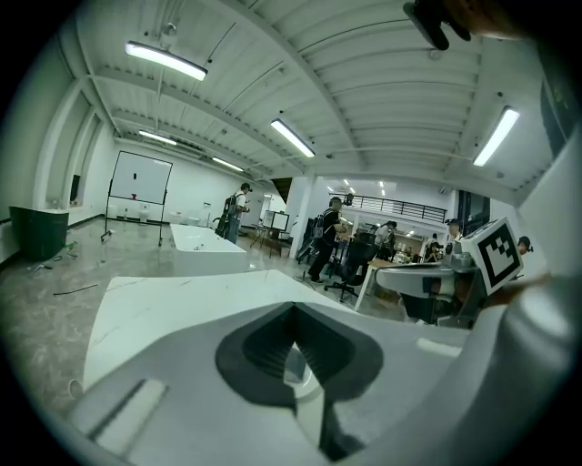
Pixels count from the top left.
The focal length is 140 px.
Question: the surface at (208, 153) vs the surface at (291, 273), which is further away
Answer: surface at (208, 153)

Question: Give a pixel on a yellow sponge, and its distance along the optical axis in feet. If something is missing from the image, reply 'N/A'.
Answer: N/A

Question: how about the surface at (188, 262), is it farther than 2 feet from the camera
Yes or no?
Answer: yes

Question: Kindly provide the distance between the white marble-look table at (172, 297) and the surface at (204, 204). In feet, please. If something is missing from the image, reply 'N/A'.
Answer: 17.1

